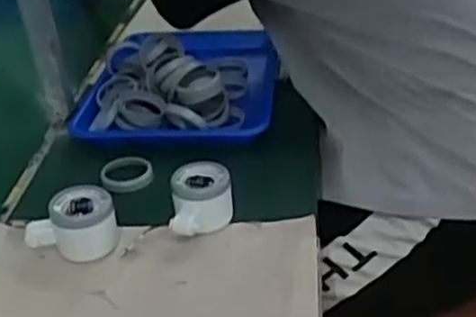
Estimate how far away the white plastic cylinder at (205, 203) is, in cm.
68.6
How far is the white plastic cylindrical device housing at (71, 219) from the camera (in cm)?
66.3
